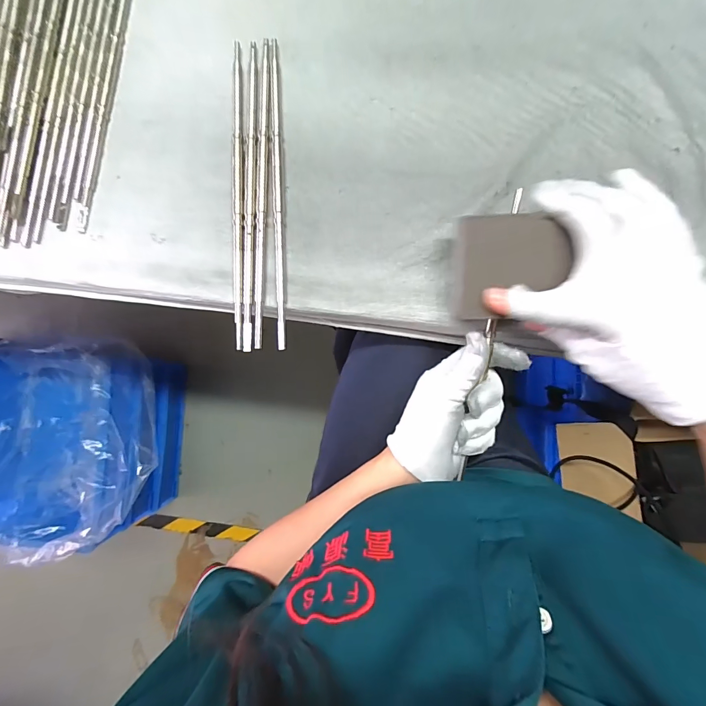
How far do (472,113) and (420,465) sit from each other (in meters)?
0.285

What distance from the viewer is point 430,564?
8.09 inches

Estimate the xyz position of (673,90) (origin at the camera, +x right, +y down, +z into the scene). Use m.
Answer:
(0.248, -0.203, 0.287)

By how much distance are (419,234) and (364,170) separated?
0.235 ft

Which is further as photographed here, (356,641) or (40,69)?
(40,69)

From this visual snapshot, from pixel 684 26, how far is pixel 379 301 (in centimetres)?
32.0

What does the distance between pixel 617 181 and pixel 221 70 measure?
0.321 m

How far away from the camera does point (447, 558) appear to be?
206 millimetres

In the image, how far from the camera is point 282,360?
110.1 cm

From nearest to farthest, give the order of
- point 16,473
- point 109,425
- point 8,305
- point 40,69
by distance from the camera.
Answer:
point 40,69 → point 109,425 → point 16,473 → point 8,305

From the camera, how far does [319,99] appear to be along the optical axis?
1.032ft

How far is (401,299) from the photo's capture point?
0.966ft

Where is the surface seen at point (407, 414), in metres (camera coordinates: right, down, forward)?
(0.044, 0.050, 0.301)

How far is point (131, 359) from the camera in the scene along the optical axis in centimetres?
82.2

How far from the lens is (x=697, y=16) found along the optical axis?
0.948ft

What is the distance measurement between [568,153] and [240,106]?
271 millimetres

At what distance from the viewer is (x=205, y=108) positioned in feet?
1.042

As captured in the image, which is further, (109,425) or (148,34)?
(109,425)

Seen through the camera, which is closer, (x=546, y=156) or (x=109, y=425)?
(x=546, y=156)

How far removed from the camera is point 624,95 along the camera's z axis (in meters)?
0.291

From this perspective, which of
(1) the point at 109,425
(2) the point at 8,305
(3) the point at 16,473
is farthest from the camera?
(2) the point at 8,305

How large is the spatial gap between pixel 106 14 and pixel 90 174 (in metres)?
0.144

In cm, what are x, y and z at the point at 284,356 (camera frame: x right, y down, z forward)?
(-20.4, 0.9, 110.1)
